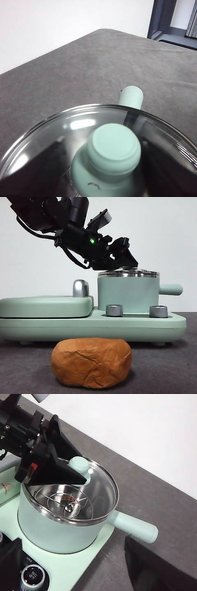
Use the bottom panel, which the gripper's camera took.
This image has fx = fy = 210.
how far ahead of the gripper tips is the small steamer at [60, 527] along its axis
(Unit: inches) 6.2 in
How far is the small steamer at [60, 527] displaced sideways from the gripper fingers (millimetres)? 19 mm left
